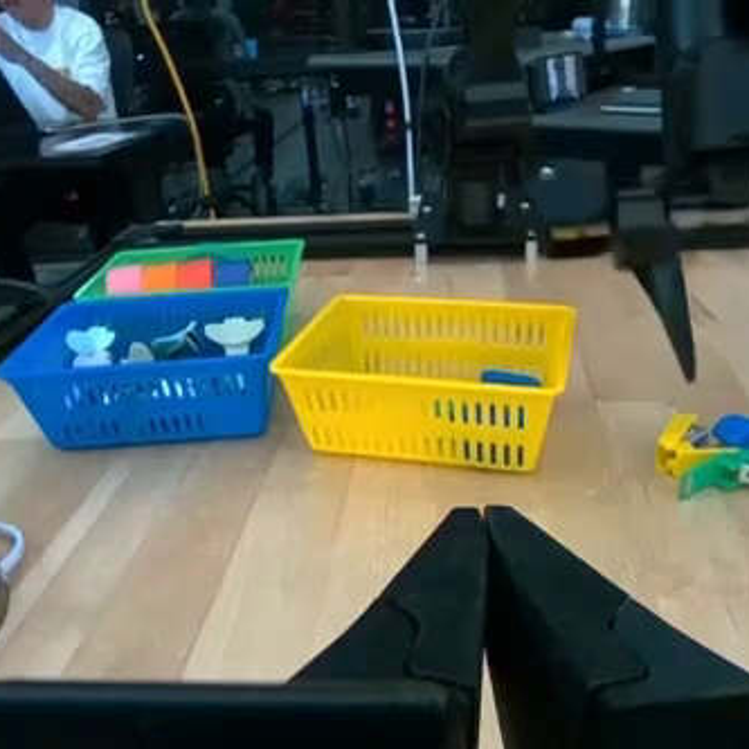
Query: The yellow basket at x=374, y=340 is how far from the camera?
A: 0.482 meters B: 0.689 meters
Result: A: 0.482 meters
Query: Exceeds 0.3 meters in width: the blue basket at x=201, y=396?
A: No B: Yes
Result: A: No
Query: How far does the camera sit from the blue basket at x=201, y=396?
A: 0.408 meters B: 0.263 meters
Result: A: 0.408 meters
